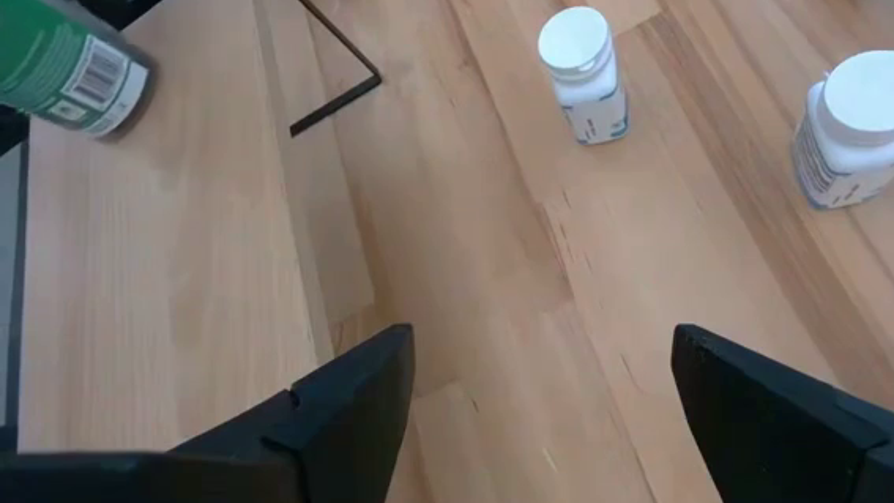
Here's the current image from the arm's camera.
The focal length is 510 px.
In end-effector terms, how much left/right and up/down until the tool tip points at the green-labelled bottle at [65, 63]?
left: 9.4 in / up: 2.2 in
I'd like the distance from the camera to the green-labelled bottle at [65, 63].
about 10.4 in
